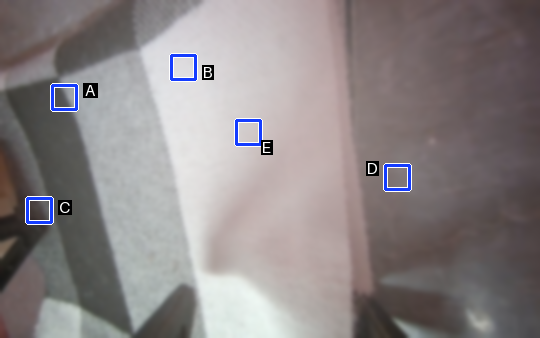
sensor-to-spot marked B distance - 8.6 cm.
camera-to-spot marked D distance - 8.2 cm.
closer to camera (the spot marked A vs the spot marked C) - The spot marked A.
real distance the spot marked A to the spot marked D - 18.0 cm.
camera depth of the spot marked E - 8.4 cm.
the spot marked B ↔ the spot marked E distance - 3.5 cm.
